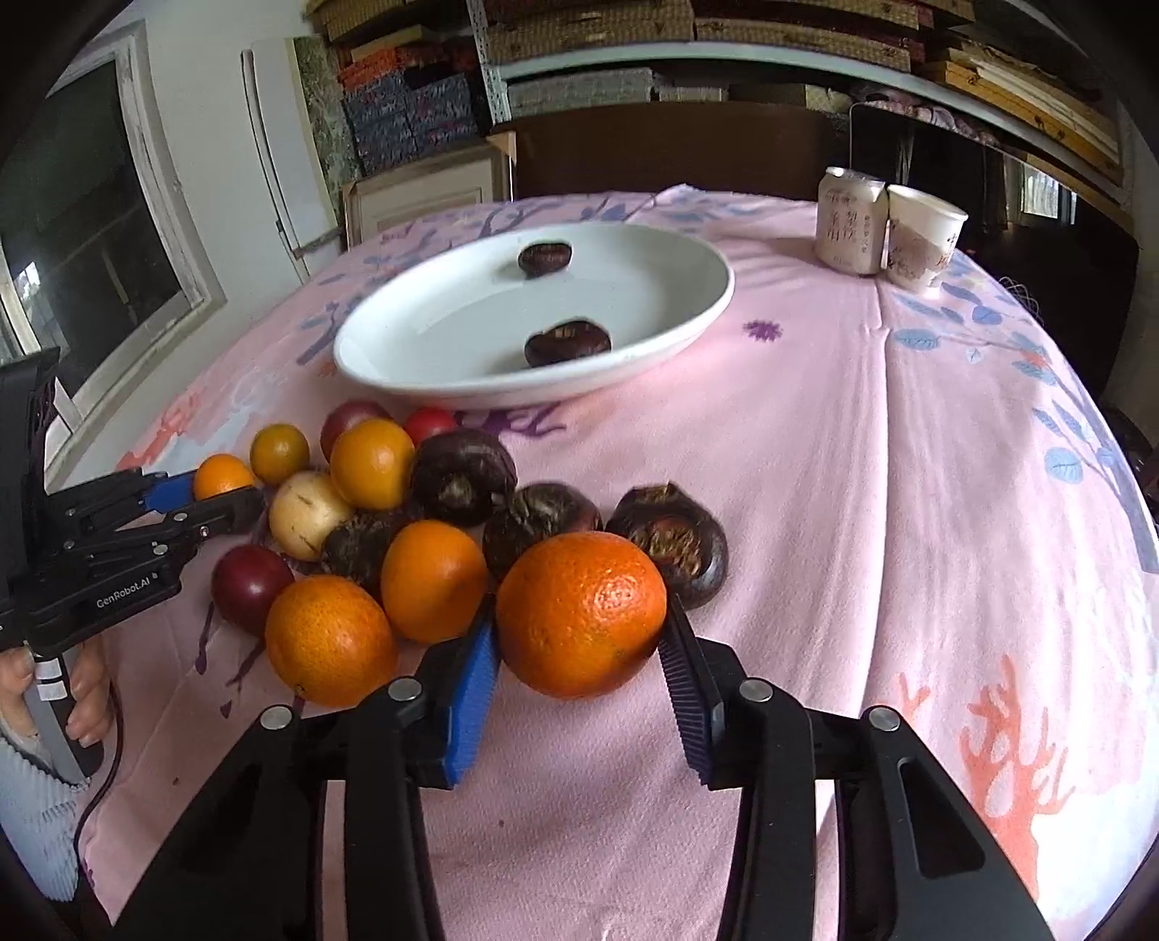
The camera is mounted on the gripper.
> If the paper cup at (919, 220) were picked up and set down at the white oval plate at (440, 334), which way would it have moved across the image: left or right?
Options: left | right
left
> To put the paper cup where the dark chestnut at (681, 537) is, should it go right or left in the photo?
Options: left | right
left
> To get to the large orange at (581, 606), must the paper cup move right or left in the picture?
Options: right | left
left
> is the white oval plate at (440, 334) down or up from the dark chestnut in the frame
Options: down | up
up
